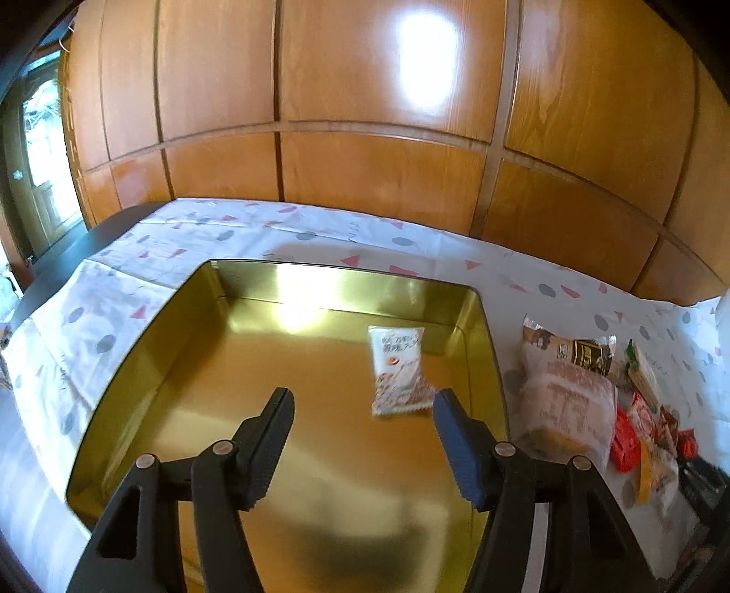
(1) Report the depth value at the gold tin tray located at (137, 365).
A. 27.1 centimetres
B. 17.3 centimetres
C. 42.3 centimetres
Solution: B. 17.3 centimetres
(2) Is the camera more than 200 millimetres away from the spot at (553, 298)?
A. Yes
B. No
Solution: A. Yes
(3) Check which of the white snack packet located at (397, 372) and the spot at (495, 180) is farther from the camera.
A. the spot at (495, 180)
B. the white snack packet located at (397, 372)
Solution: A. the spot at (495, 180)
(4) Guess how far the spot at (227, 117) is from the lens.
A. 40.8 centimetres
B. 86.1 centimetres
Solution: A. 40.8 centimetres
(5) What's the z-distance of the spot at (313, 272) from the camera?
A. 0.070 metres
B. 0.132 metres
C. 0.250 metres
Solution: C. 0.250 metres
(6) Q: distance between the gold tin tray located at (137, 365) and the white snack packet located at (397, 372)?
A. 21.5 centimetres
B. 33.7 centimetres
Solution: A. 21.5 centimetres
